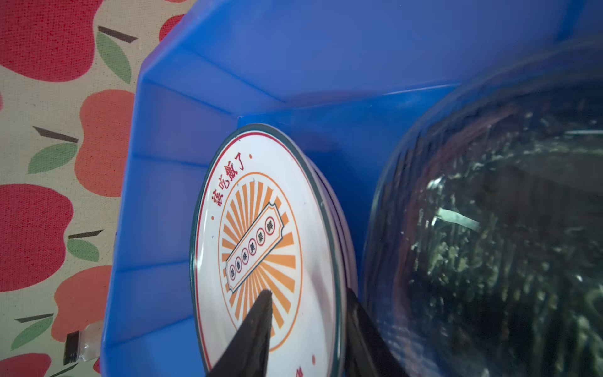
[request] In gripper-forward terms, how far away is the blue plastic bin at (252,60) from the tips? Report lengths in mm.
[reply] About 74mm, forward only.
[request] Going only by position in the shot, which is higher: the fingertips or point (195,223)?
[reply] In the shot, point (195,223) appears higher than the fingertips.
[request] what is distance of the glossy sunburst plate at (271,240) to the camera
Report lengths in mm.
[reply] Close to 143mm.
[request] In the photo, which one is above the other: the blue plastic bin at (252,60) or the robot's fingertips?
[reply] The blue plastic bin at (252,60) appears above the robot's fingertips in the photo.
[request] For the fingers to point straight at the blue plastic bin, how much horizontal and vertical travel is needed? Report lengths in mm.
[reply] 28mm left and 90mm up, then it's aligned.
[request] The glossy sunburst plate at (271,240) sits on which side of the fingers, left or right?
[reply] The glossy sunburst plate at (271,240)? left.
